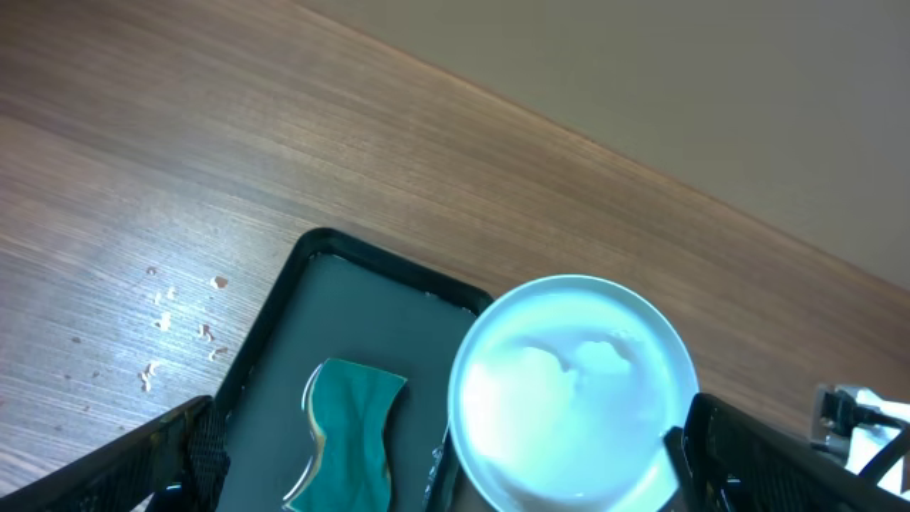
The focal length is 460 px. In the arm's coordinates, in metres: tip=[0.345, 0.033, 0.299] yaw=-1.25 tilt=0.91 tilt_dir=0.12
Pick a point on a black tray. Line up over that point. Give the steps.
Black tray: pixel (361, 307)
Going straight down, the gripper lands at: (357, 454)
Gap right in the image ≈ -0.007 m
Gap up in the image ≈ 0.122 m
Image right, in the arm's axes = (cos(yaw), sin(yaw)) = (cos(-1.25), sin(-1.25)) = (0.315, -0.949)
Image up, in the arm's axes = (-sin(yaw), cos(yaw)) = (0.949, 0.315)
Move = gap right × image right + gap up × image up = -0.007 × (0.315, -0.949) + 0.122 × (0.949, 0.315) = (0.114, 0.045) m
Goal = tip + move = (0.345, 0.033) + (0.114, 0.045) = (0.459, 0.078) m
Length of the move = √(0.114² + 0.045²) = 0.123 m
Lined up before moving (within 0.02 m)? 0.123 ≥ 0.02, so no
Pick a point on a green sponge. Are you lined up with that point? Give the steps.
Green sponge: pixel (351, 390)
Going straight down, the gripper lands at: (357, 454)
Gap right in the image ≈ -0.009 m
Gap up in the image ≈ 0.046 m
Image right, in the arm's axes = (cos(yaw), sin(yaw)) = (cos(-1.25), sin(-1.25)) = (0.315, -0.949)
Image up, in the arm's axes = (-sin(yaw), cos(yaw)) = (0.949, 0.315)
Move = gap right × image right + gap up × image up = -0.009 × (0.315, -0.949) + 0.046 × (0.949, 0.315) = (0.041, 0.023) m
Goal = tip + move = (0.345, 0.033) + (0.041, 0.023) = (0.386, 0.056) m
Length of the move = √(0.041² + 0.023²) = 0.047 m
Lined up (within 0.02 m)? 0.047 ≥ 0.02, so no
